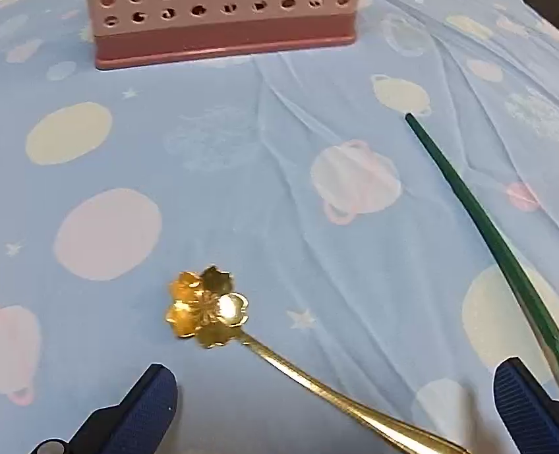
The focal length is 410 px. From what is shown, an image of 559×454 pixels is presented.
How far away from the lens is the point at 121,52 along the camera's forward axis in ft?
0.769

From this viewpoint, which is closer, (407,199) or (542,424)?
(542,424)

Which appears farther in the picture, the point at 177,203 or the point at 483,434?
the point at 177,203

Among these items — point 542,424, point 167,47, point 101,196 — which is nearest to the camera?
point 542,424

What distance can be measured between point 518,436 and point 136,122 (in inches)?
8.42

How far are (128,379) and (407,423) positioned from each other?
94mm

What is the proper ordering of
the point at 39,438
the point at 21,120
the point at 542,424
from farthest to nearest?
1. the point at 21,120
2. the point at 39,438
3. the point at 542,424

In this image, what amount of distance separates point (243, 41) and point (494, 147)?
0.550 feet

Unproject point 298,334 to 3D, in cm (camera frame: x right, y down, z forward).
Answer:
(0.6, 3.7, 13.6)

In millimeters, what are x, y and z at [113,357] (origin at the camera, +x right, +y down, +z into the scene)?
(-59, 44, 129)

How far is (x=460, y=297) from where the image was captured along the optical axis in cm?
14.5

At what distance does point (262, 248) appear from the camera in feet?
0.515

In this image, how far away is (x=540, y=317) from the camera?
139 millimetres

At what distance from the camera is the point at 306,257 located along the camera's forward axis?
15.5cm

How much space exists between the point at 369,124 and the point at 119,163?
12.7cm

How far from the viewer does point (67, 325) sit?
5.30 inches

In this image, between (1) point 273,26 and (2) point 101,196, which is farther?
(1) point 273,26

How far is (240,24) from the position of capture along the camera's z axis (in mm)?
235

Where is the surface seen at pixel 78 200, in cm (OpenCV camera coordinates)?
(-9.2, -1.3, 17.0)

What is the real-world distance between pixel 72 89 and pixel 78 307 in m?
0.156

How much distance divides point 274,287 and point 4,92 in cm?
24.4

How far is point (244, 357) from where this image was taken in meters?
0.131

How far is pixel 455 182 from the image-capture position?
0.181 metres
